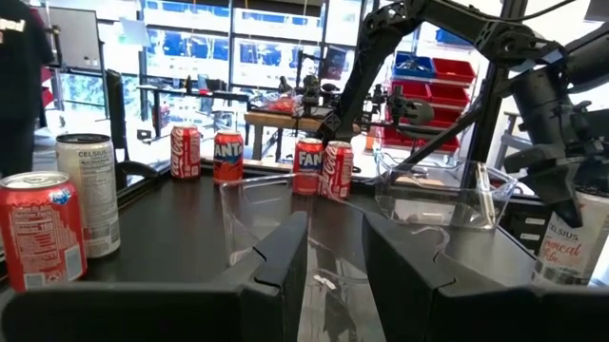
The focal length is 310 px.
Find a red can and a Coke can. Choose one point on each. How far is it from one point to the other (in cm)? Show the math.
Red can: at (185, 133), depth ≈ 69.2 cm
Coke can: at (337, 170), depth ≈ 67.5 cm
Difference across the image ≈ 35.0 cm
Depth difference = 69.2 - 67.5 = 1.7 cm
Distance = √(difference across the image² + depth difference²) = √(35.0² + 1.7²) = 35.0 cm
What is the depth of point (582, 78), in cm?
37.2
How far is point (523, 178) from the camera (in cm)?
38.2
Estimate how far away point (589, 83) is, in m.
0.371
